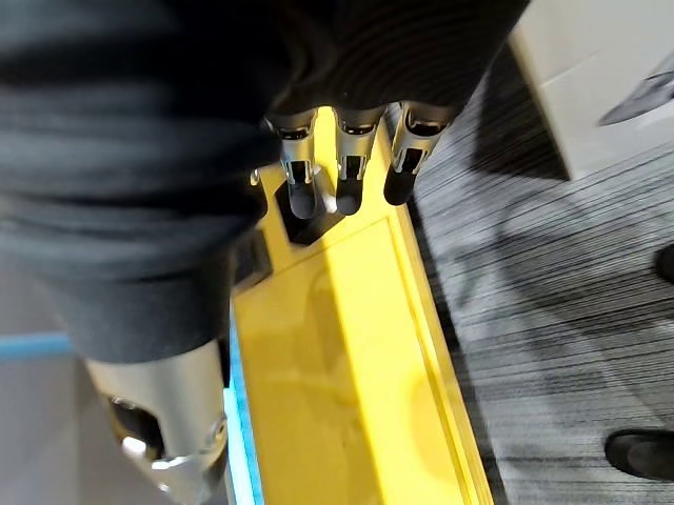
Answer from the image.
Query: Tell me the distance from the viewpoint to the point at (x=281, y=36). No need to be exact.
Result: Close to 5 centimetres.
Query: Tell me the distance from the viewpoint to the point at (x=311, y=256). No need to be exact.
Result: Close to 55 centimetres.
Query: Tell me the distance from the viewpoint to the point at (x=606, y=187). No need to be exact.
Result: Close to 46 centimetres.
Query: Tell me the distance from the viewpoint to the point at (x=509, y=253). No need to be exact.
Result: Close to 55 centimetres.
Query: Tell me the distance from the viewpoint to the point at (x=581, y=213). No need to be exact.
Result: Close to 48 centimetres.
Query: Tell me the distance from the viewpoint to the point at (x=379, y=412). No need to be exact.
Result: Close to 46 centimetres.
